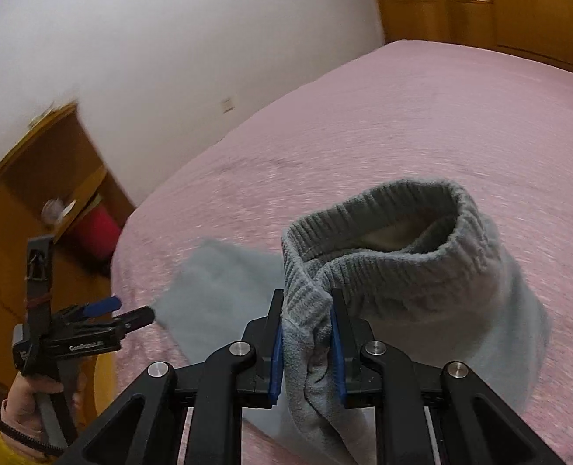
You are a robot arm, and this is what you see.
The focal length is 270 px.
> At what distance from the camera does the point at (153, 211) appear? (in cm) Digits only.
50.2
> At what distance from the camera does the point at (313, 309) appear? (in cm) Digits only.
10.0
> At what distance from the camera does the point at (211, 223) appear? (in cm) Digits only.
40.8
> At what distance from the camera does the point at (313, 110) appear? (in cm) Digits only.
58.9
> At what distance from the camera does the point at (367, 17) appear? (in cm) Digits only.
217.8
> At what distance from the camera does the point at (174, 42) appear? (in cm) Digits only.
113.8
